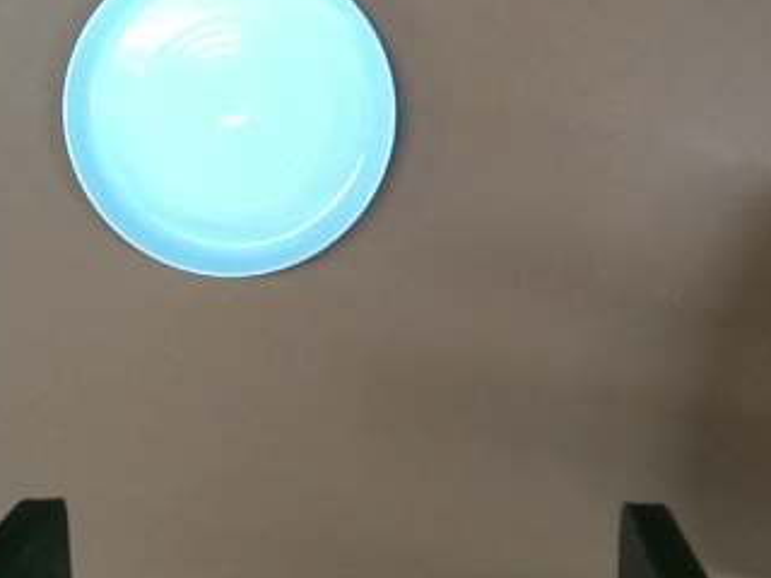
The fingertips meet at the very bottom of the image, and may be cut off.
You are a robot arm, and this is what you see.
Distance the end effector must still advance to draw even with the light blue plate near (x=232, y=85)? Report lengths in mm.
382 mm from the fingertips.

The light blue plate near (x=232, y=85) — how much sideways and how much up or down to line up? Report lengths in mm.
It needs 88 mm left and 97 mm up.

